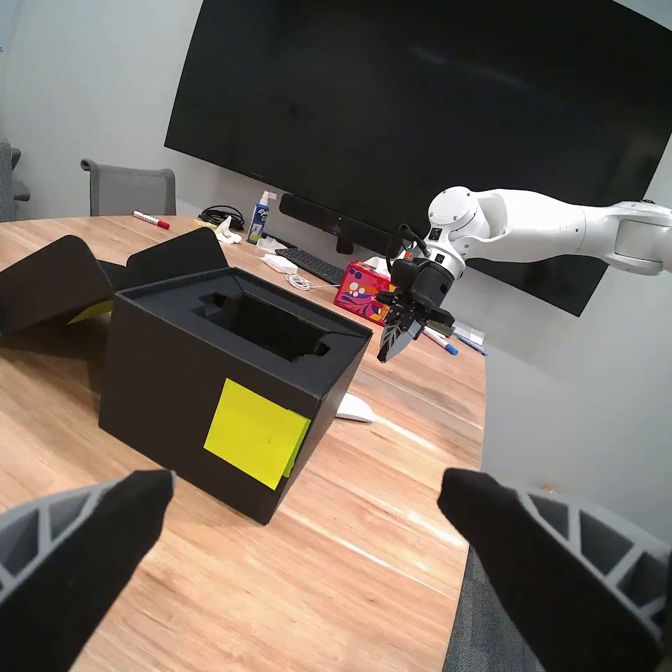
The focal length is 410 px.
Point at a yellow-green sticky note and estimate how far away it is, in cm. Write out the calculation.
Position in the image: (256, 435)
Opposite edges: (214, 415), (295, 456)
Size in pixels = √((295 − 214)² + (456 − 415)²) = 91 px
Physical size ≈ 8.0 cm
Distance = focal length × physical size / size in pixels = 410 × 8.0 / 91 = 36.0 cm
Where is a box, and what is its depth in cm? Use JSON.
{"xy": [227, 377], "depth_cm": 33.9}
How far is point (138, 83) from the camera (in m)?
1.606
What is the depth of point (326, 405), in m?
0.369
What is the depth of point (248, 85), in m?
1.377
